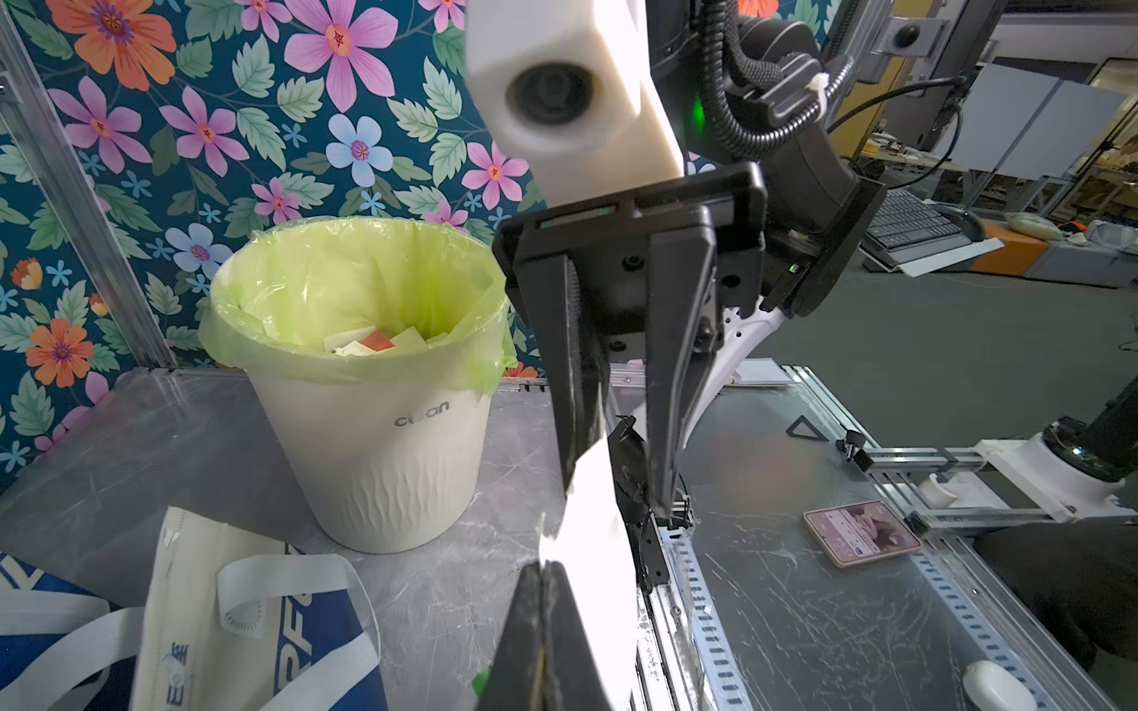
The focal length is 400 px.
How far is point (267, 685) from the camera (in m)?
0.247
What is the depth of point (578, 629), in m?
0.072
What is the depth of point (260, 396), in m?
0.345
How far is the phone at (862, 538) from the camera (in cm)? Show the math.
True span ≈ 9.1 cm
Opposite edges: (857, 504), (867, 562)
Span in pixels = √((867 − 857)² + (562 − 504)²) = 59 px
Distance from the camera = focal length × true span / span in pixels = 400 × 9.1 / 59 = 61.7 cm
